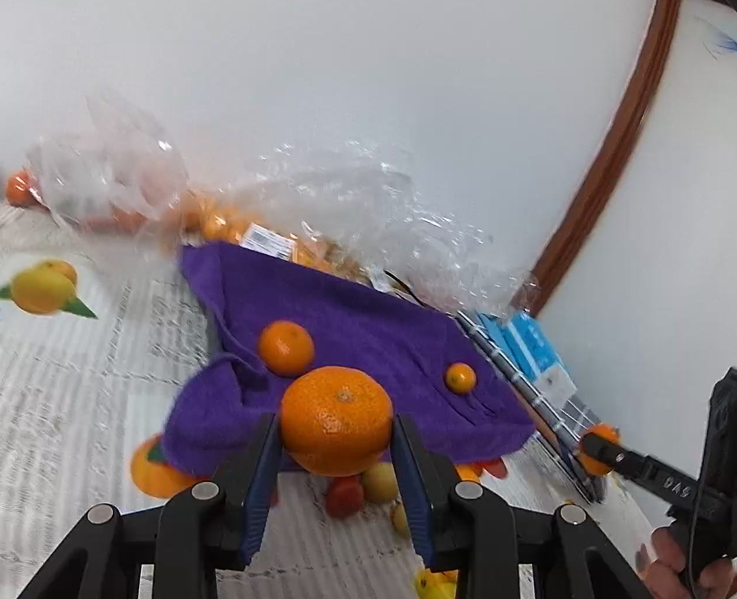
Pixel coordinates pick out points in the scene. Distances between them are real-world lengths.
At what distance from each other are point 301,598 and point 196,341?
0.187 meters

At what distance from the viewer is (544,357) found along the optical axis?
48.5 cm

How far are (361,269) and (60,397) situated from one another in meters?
0.376

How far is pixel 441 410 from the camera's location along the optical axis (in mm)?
331

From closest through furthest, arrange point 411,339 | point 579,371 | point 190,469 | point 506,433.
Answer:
point 190,469 < point 506,433 < point 411,339 < point 579,371

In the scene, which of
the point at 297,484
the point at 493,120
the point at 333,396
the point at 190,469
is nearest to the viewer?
the point at 333,396

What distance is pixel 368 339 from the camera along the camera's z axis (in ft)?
1.246

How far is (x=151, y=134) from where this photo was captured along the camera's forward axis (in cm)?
21.0

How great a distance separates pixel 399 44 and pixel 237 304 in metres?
0.434

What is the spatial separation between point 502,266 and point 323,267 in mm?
481

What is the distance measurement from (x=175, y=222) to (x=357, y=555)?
25.6 centimetres

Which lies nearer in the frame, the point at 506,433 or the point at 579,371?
the point at 506,433

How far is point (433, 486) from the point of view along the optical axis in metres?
0.077

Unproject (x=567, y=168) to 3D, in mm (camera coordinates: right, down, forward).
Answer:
(459, -306, 689)

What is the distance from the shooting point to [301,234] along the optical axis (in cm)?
43.5

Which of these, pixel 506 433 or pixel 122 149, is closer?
pixel 122 149

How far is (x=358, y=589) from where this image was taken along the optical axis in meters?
0.140

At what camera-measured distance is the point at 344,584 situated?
0.139 meters

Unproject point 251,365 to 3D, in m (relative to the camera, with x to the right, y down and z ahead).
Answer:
(-0.073, 0.040, 0.212)

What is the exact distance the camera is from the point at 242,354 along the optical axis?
0.210 m

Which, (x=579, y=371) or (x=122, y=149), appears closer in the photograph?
(x=122, y=149)

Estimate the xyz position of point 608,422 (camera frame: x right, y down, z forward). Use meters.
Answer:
(0.531, 0.249, 0.619)

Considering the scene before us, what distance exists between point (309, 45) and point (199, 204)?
0.258 m
